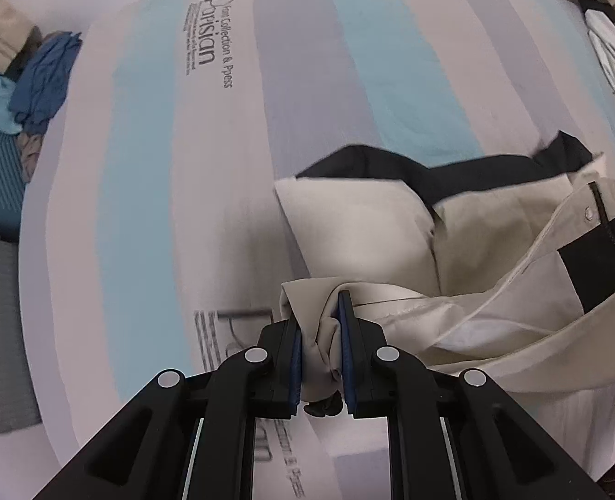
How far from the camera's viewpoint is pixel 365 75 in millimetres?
317

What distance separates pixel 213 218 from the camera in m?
0.30

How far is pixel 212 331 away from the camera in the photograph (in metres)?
0.28

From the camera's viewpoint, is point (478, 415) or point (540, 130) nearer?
point (478, 415)

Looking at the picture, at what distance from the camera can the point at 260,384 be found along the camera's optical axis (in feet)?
0.25

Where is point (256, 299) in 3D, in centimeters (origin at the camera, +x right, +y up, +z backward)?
(-5.1, -4.9, -27.8)

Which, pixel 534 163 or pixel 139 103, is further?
pixel 139 103

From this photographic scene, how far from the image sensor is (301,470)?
236 mm

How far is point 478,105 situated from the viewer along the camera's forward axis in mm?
295

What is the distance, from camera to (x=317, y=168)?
28.8cm

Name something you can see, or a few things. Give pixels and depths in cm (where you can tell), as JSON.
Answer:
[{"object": "striped mattress cover", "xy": [369, 48], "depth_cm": 32.0}, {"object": "black panel", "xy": [599, 259]}]

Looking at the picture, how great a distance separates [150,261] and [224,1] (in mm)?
445

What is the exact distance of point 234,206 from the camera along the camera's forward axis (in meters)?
0.30

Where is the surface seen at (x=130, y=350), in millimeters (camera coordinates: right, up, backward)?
(-211, -122, -276)

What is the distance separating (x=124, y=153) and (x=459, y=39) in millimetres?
543

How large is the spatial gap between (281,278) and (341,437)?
17.4 cm

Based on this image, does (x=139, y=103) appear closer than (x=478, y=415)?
No

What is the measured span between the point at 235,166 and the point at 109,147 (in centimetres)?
22.1
